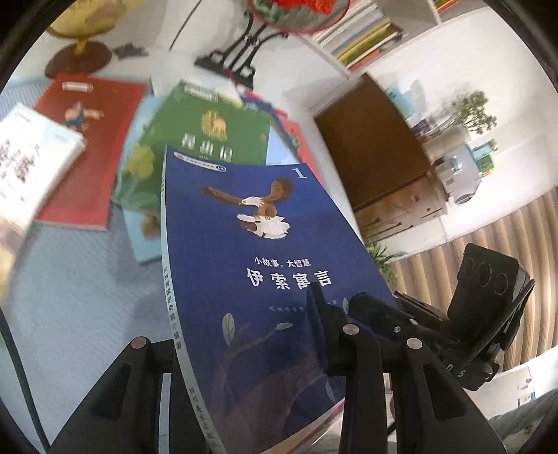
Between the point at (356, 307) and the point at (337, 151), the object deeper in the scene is the point at (337, 151).
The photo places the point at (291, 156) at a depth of 0.35 m.
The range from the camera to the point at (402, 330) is 0.12 m.
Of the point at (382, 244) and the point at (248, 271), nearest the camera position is the point at (248, 271).
